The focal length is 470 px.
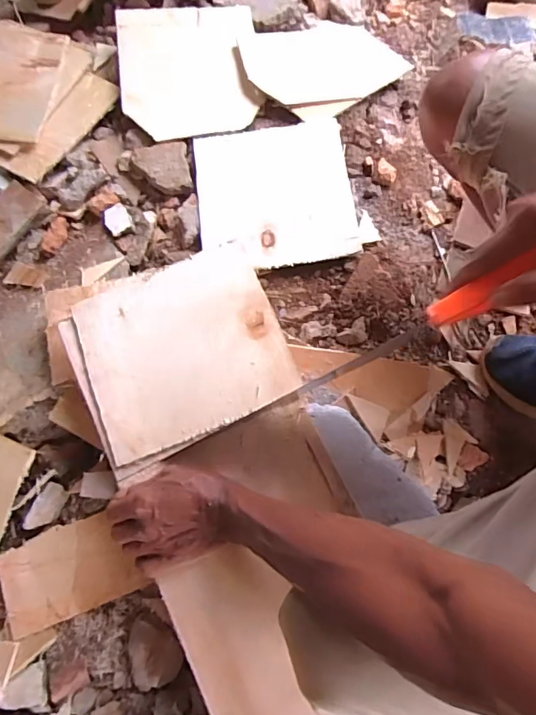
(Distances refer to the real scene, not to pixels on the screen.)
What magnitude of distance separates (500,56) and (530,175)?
0.393ft

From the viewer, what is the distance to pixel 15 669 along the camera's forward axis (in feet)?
1.736

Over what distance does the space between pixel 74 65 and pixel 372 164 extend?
0.484m

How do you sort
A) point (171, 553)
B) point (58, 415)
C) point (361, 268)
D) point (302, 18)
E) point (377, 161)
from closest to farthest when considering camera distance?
point (171, 553) → point (58, 415) → point (361, 268) → point (377, 161) → point (302, 18)

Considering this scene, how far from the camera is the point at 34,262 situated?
682 mm

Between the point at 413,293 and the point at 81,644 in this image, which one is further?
the point at 413,293

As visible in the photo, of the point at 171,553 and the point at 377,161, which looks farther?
the point at 377,161

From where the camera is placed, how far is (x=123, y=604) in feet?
1.817

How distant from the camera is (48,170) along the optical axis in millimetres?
700

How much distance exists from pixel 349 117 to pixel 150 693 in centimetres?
82.0

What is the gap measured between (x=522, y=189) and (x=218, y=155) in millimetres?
428

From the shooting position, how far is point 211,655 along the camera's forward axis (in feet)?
1.475

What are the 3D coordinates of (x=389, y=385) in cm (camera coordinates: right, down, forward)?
(15.6, 3.6, 61.0)

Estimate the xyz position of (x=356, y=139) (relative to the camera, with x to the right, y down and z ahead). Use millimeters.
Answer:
(137, -338, 734)

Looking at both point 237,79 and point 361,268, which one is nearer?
point 361,268

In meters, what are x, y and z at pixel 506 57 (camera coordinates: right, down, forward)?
(0.227, -0.285, 0.451)

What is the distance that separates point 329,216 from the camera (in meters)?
0.669

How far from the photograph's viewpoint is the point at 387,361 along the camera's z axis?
0.614m

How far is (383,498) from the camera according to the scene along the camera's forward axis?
0.483 m

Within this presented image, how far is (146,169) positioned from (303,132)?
0.784 feet

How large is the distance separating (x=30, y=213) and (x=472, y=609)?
0.686 meters

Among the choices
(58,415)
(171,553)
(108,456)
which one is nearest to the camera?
(171,553)

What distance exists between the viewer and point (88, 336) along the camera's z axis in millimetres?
521
